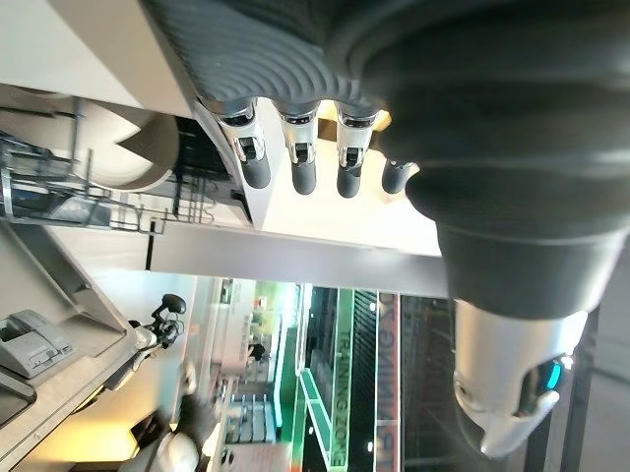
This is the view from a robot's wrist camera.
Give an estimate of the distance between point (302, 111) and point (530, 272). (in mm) 107 mm
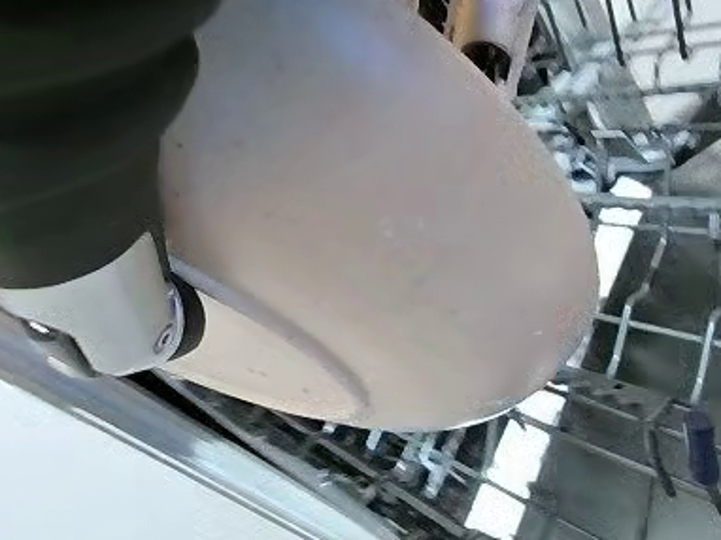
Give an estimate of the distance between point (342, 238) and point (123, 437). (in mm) 244 mm
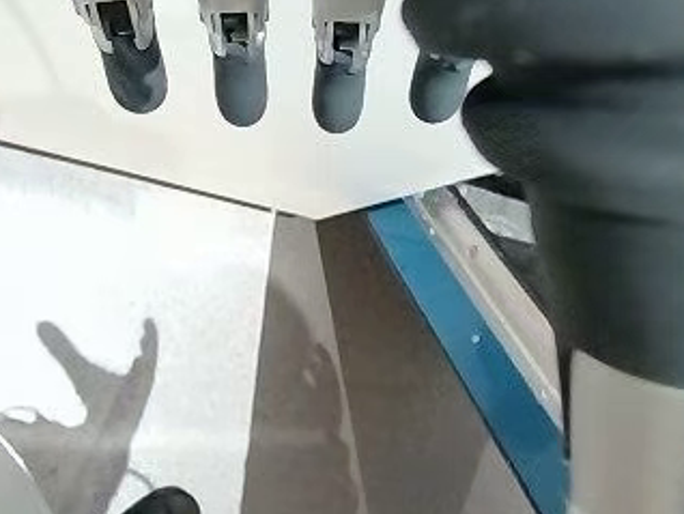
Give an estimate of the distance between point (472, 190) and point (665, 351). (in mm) 446 mm
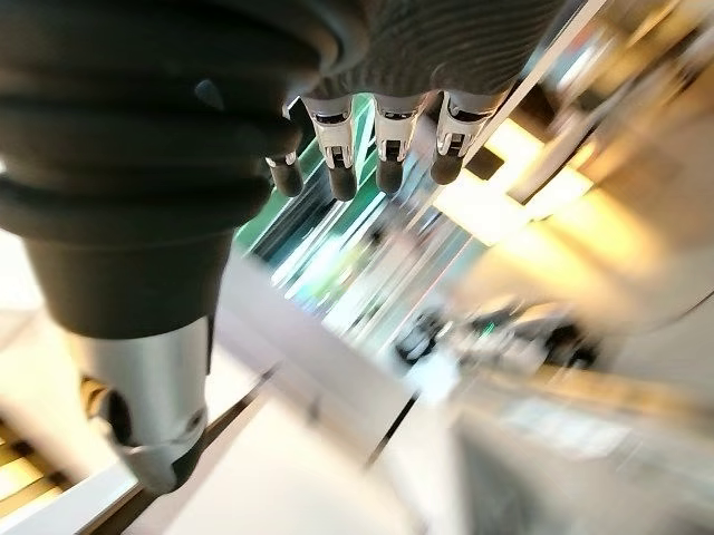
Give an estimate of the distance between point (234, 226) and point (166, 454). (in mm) 52 mm
